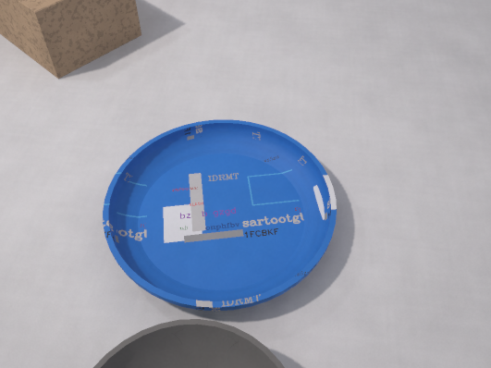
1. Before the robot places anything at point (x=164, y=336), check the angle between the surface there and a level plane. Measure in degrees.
68
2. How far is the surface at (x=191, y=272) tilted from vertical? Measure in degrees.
90
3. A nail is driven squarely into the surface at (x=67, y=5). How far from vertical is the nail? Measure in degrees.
89
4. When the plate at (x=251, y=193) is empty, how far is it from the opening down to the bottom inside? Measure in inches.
0.7
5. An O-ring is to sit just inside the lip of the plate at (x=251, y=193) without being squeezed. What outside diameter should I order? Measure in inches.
6.0
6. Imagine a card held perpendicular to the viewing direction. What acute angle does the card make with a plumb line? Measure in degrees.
51
